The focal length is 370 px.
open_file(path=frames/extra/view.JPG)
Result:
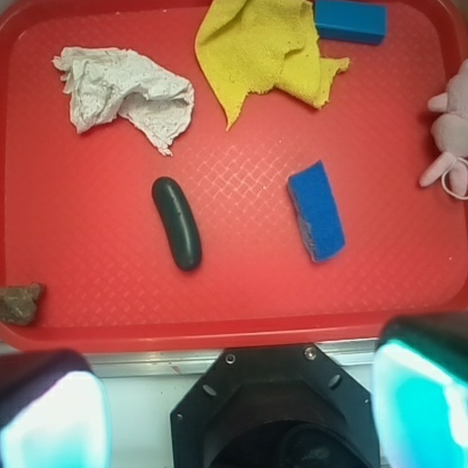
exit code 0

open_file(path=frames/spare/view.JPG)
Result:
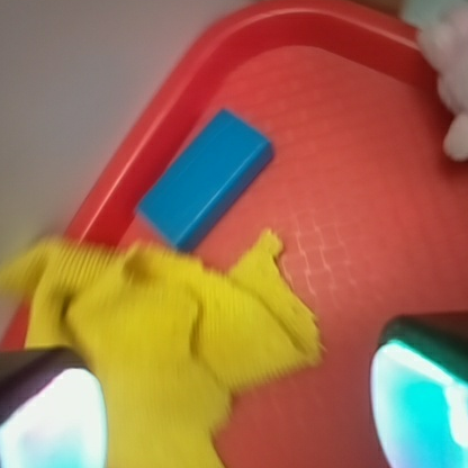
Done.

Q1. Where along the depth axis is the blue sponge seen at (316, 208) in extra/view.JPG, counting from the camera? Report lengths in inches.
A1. 11.1 inches, roughly.

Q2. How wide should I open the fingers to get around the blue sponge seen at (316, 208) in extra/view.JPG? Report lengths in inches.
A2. 1.2 inches, roughly.

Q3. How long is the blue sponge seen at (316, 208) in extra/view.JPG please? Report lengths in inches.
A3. Maybe 2.8 inches.

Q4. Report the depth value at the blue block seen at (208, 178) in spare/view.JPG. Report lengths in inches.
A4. Looks like 6.5 inches.

